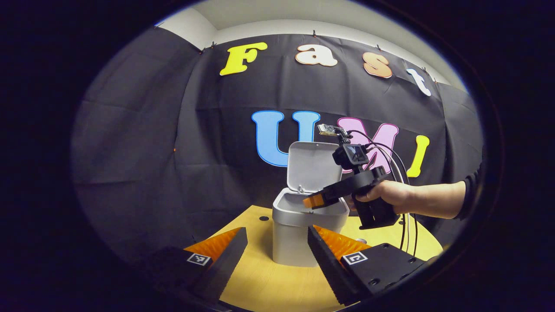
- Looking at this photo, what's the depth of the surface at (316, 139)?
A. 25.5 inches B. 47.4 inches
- A. 25.5 inches
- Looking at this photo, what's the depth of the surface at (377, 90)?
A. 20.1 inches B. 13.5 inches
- A. 20.1 inches
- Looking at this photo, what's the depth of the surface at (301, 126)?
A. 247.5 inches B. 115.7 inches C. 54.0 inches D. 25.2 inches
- D. 25.2 inches
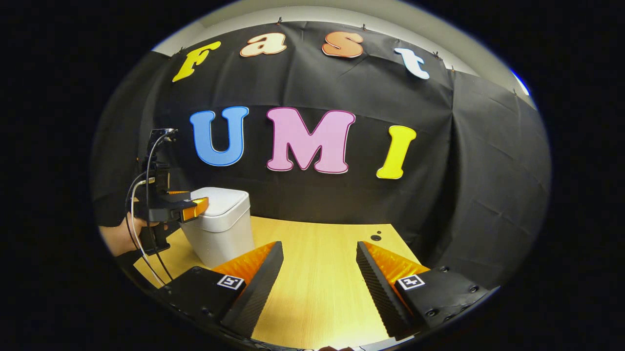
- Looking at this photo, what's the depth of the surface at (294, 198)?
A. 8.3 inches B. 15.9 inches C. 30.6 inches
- C. 30.6 inches
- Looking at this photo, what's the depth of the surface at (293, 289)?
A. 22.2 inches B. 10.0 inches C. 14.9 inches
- C. 14.9 inches
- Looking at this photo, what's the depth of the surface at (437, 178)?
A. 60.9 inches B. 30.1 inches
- B. 30.1 inches
